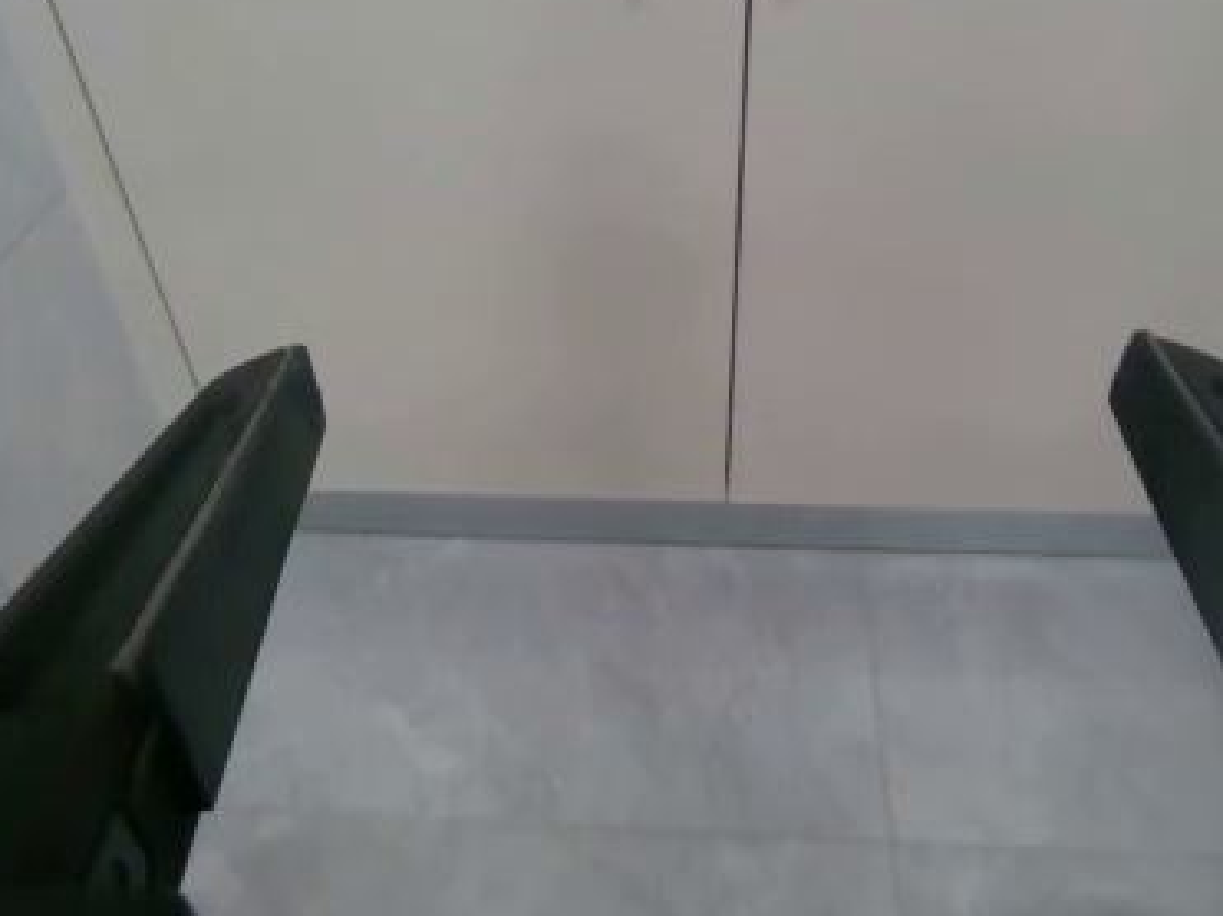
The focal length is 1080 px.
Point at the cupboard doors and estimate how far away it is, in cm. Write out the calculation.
Position in the image: (417, 149)
Opposite edges: (117, 159), (736, 159)
Span in the image = 736 − 117 = 619 px
Actual span ≈ 40.2 cm
Distance from the camera = focal length × actual span / span in the image = 1080 × 40.2 / 619 = 70.1 cm
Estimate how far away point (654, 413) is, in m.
0.84
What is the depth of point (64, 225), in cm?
70.2
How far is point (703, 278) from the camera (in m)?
0.75
